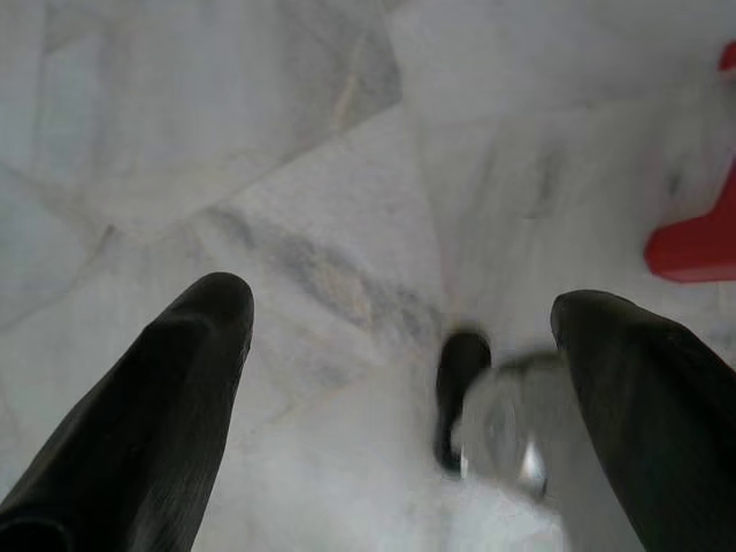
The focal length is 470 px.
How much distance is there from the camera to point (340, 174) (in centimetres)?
65.3

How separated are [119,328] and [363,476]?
1.381 feet

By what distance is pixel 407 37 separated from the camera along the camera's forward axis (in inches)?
25.53

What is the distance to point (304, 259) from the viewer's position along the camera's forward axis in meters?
0.657

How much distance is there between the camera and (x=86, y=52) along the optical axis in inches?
29.30

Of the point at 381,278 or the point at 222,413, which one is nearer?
the point at 222,413

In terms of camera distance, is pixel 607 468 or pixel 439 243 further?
pixel 439 243

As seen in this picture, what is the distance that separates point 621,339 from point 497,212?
0.582m

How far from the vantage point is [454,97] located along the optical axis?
64.1 centimetres

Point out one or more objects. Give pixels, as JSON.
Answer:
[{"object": "marble floor", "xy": [231, 137]}]

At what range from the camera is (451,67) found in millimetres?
643

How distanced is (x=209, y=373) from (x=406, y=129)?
0.617 m

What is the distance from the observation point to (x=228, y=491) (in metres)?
0.669

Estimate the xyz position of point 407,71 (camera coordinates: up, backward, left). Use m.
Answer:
(0.287, -0.647, -0.052)

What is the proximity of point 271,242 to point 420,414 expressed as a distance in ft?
1.047

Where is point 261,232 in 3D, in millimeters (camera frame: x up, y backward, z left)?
(62, -663, 156)

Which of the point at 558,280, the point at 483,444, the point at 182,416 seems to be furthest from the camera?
the point at 558,280

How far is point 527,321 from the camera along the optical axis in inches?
24.80
